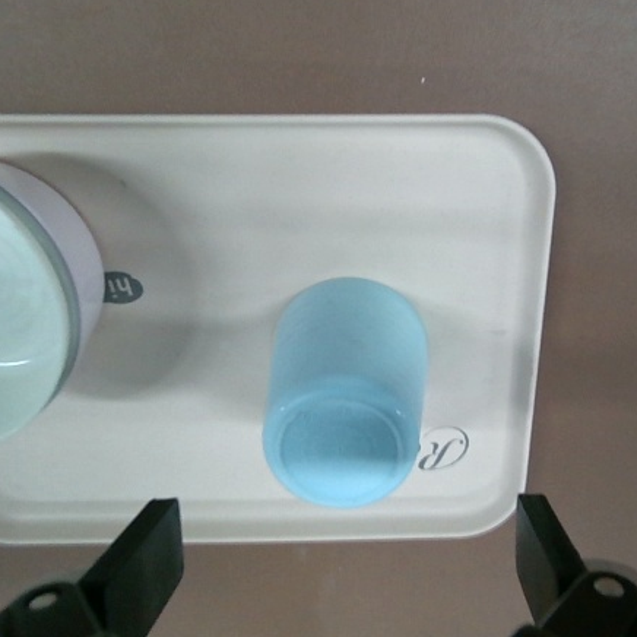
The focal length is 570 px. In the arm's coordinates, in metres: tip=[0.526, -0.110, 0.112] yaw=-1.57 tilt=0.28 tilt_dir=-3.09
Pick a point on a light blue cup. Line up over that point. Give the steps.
Light blue cup: at (348, 374)
Spot straight below the gripper: (356, 434)
Gap right in the picture ≈ -0.003 m
Gap up in the picture ≈ 0.018 m
Picture right, in the arm's axes = (cos(yaw), sin(yaw)) = (cos(-1.57), sin(-1.57)) = (0.001, -1.000)
Picture up, in the arm's axes = (-sin(yaw), cos(yaw)) = (1.000, 0.001)
Move = gap right × picture right + gap up × picture up = -0.003 × (0.001, -1.000) + 0.018 × (1.000, 0.001) = (0.018, 0.003) m
New position = tip + move = (0.526, -0.110) + (0.018, 0.003) = (0.544, -0.107) m
Length of the move = √(0.018² + 0.003²) = 0.018 m
Lined up to begin with (within 0.02 m)? 0.018 < 0.02, so yes
